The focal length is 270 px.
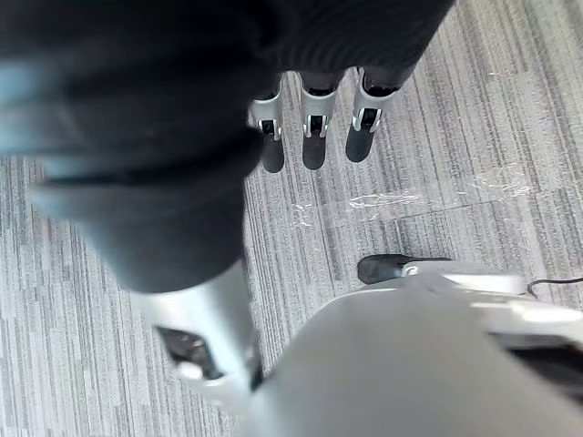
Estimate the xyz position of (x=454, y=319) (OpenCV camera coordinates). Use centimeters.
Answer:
(7.4, 3.9, 11.9)

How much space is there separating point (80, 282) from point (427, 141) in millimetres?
1036

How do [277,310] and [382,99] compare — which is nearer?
[382,99]

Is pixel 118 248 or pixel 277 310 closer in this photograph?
pixel 118 248

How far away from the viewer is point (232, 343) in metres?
0.062

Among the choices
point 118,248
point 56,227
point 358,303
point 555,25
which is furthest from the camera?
point 56,227

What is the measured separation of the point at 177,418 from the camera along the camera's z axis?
71.3 cm

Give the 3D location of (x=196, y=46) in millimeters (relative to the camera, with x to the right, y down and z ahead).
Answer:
(-12, -26, 39)

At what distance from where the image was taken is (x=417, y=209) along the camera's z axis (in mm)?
578

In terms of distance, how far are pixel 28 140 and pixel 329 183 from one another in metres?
0.606

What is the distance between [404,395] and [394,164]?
592 mm

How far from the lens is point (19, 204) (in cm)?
99.3

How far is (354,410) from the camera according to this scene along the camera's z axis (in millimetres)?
65

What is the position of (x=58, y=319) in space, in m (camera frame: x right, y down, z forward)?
(-0.720, 0.289, 0.882)

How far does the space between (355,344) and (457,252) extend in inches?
22.52

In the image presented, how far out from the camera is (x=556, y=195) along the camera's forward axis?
528 millimetres

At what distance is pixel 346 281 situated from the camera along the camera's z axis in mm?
597

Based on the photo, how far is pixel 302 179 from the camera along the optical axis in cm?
63.7

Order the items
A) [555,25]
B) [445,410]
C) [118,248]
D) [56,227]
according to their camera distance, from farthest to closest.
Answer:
[56,227]
[555,25]
[445,410]
[118,248]

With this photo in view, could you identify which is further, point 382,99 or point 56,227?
point 56,227

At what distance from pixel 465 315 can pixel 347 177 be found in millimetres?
516

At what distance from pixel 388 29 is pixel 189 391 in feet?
2.736

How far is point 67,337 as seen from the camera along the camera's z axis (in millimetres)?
861
